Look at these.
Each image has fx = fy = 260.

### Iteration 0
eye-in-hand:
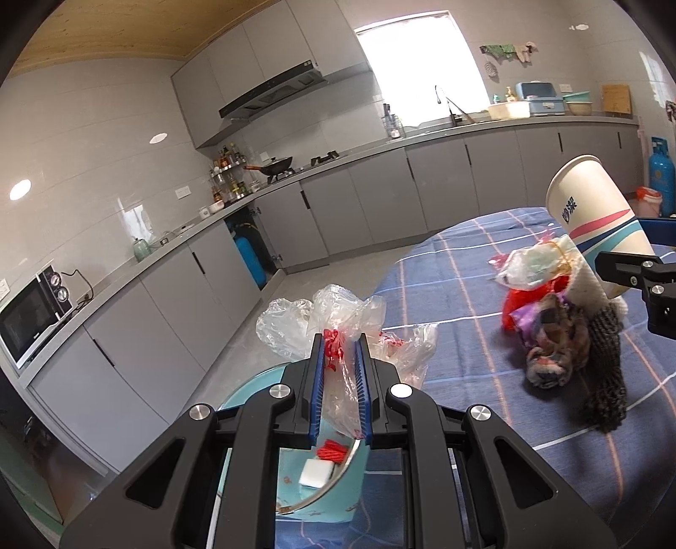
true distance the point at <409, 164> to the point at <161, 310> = 177 cm.
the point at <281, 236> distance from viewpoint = 215 cm.
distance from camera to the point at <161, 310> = 109 cm.

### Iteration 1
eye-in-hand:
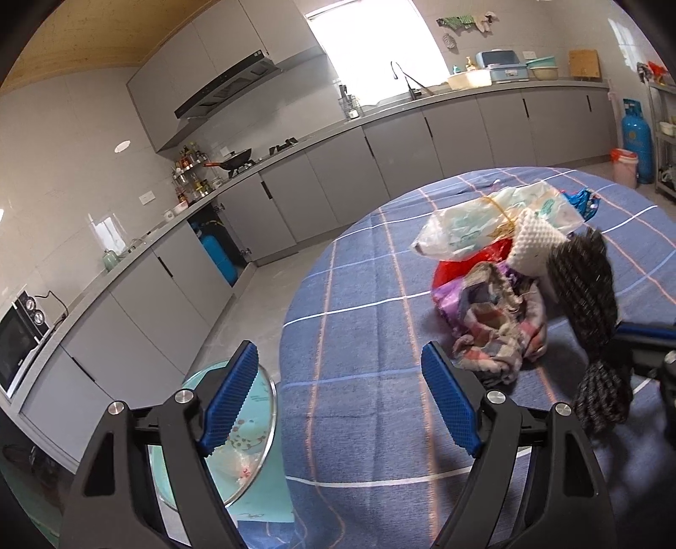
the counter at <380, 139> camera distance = 157 cm.
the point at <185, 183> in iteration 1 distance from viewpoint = 216 cm.

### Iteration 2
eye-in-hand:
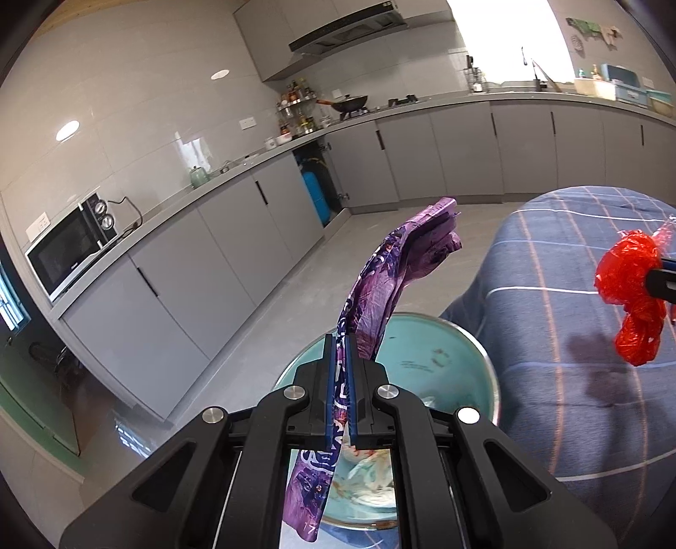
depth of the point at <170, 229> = 94 cm.
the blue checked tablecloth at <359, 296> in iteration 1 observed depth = 30 cm.
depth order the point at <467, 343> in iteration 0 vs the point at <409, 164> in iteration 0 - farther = The point at <409, 164> in iteration 0.
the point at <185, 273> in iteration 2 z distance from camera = 102 cm.
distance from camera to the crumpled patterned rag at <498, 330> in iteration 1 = 15 cm.
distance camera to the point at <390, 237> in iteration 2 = 12 cm.
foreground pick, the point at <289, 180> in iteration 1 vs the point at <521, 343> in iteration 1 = The point at <521, 343> in iteration 1.
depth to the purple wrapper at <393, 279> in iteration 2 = 12 cm.
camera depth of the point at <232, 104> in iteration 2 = 170 cm.
